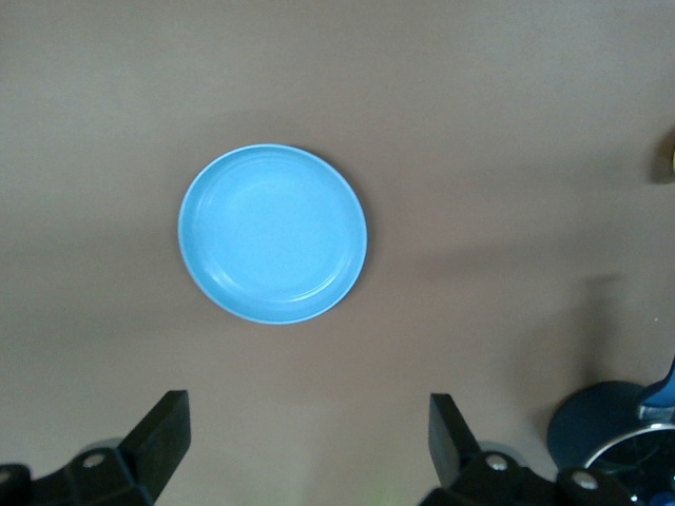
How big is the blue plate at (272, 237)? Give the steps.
Real span ≈ 19.7 cm
Opposite edges: (178, 234), (366, 234)
Span in pixels = 366 - 178 = 188 px
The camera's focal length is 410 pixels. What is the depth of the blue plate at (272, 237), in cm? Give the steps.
Distance = focal length × real span / span in pixels = 410 × 19.7 / 188 = 43.0 cm
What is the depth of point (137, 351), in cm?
50.2
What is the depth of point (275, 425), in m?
0.537
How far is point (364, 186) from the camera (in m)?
0.432
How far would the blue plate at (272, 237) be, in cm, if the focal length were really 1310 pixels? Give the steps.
Distance = focal length × real span / span in pixels = 1310 × 19.7 / 188 = 137.3 cm
